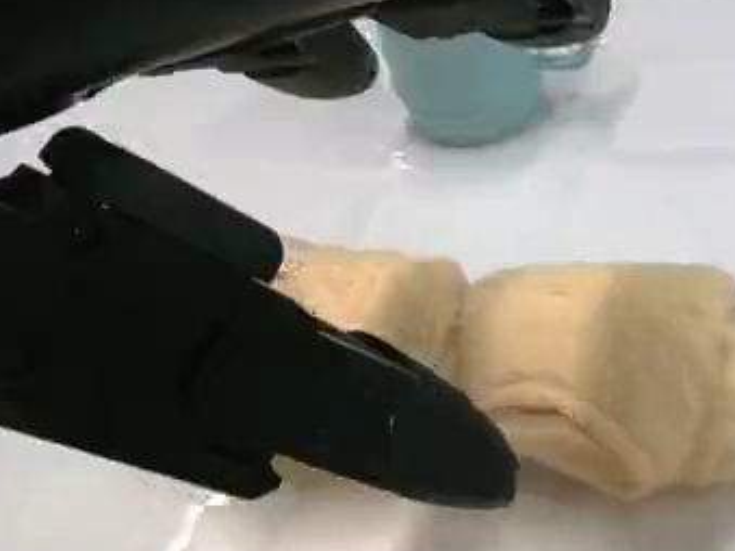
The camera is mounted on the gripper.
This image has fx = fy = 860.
**ok so the point at <716, 135> and the point at <291, 194>, which one is further away from the camera in this shot**
The point at <291, 194>

**Less than 11 cm from the camera: is that where the point at <525, 508> is? (yes/no)**
No

**Camera-wise, the point at <250, 118> or the point at <356, 172>, which is closer?**
The point at <356, 172>

